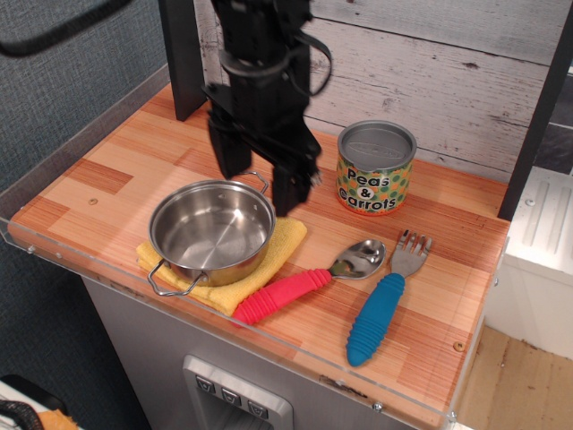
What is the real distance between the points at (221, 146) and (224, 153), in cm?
0.8
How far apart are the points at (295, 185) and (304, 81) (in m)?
0.066
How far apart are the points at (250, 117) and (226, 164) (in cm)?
6.5
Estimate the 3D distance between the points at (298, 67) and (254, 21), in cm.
5.2
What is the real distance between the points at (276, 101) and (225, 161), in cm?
7.7
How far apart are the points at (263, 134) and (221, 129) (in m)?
0.045
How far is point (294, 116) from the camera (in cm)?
34.8
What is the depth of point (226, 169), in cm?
39.8
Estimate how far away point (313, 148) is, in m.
0.327
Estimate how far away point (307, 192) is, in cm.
37.7
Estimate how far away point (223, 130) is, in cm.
37.3
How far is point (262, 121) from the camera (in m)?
0.334
